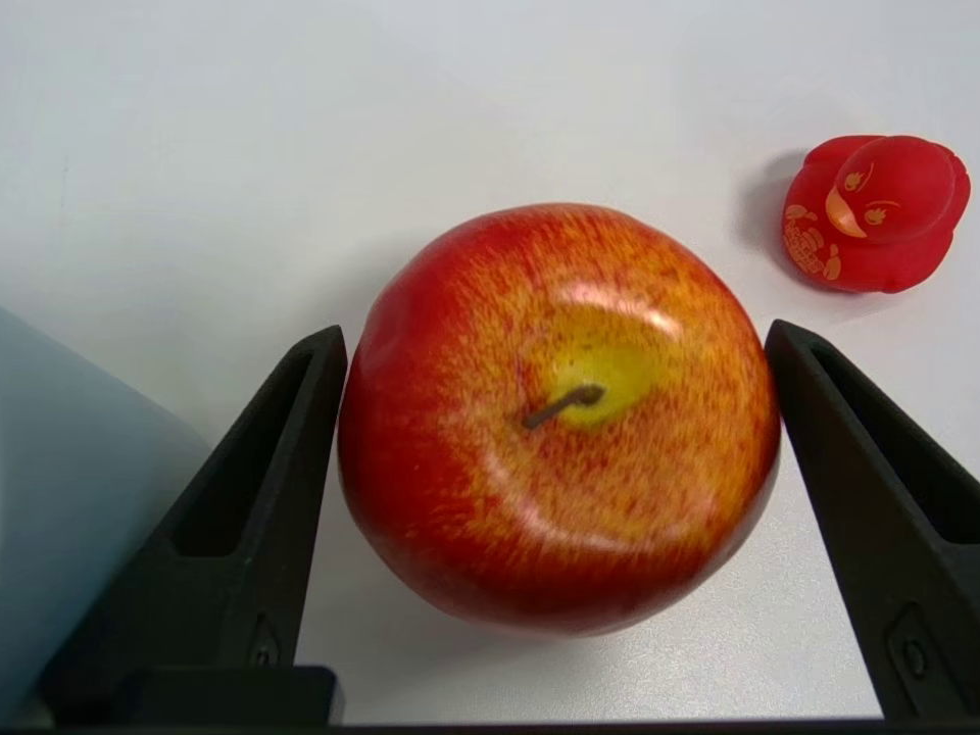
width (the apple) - 2.6in
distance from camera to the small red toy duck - 6.5in
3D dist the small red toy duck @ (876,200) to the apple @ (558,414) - 4.9in
